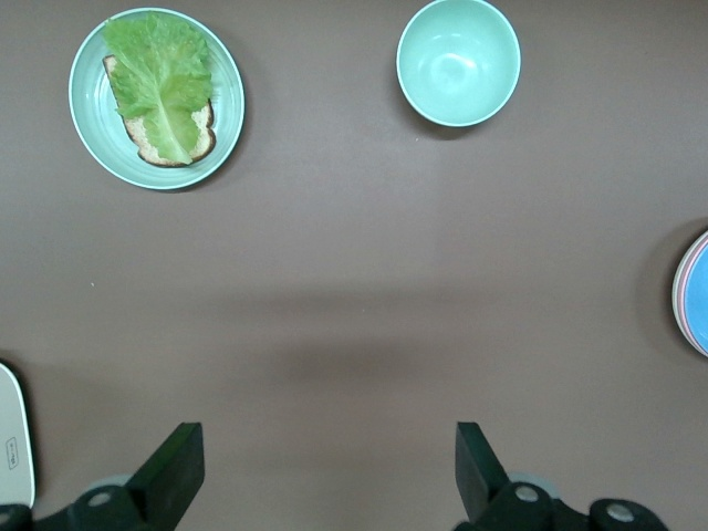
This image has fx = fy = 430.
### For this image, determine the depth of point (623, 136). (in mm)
519

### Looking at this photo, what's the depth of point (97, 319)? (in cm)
54.7

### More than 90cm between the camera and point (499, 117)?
nope

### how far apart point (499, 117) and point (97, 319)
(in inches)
22.2

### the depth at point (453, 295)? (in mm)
546

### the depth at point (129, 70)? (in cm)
47.4

